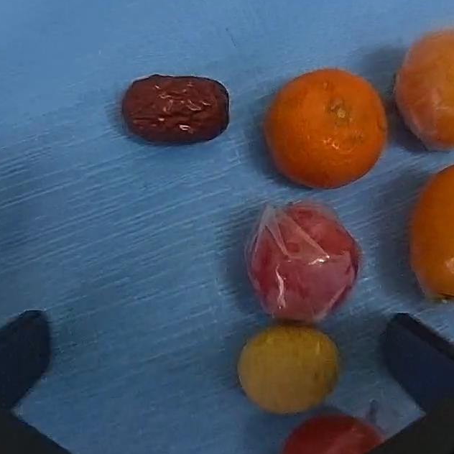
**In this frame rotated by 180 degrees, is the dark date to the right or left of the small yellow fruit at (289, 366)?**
right

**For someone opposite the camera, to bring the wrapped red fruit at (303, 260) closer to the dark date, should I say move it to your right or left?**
right

